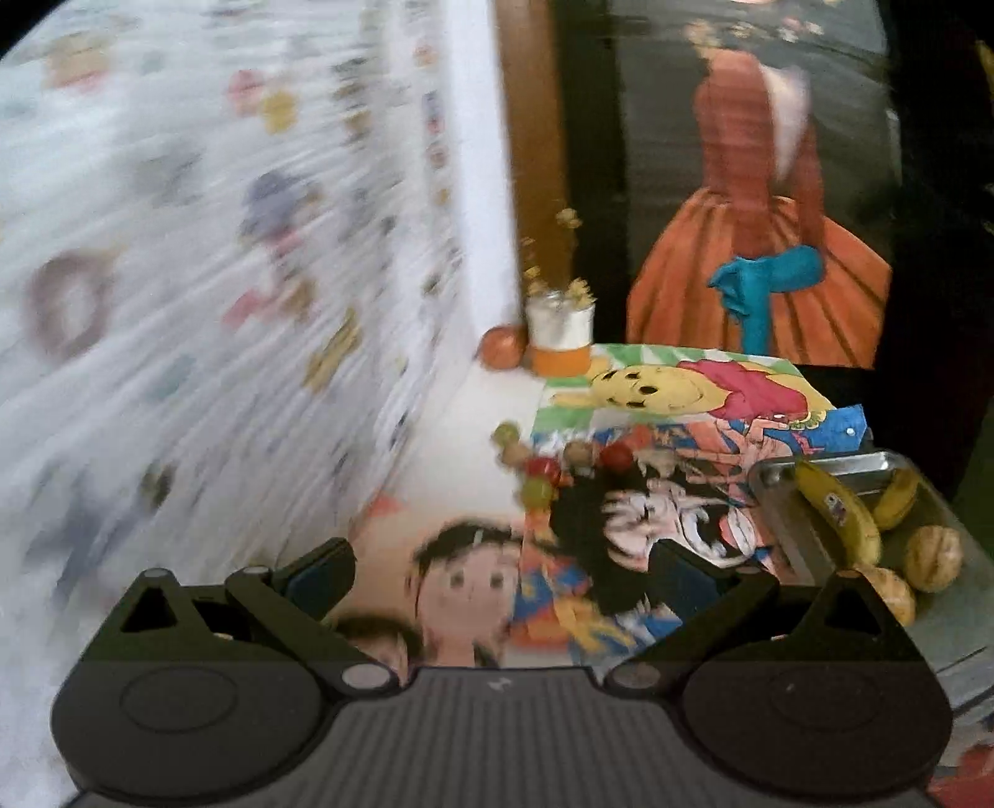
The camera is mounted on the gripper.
Q: If I flick the cartoon-printed cloth at x=695, y=398 sideways toward whichever left-or-right border of the image is farthest, does it go right or left?
A: Left.
Q: If you had to point to where the cartoon-printed cloth at x=695, y=398 isn't, would you point right or left of centre?
A: Left.
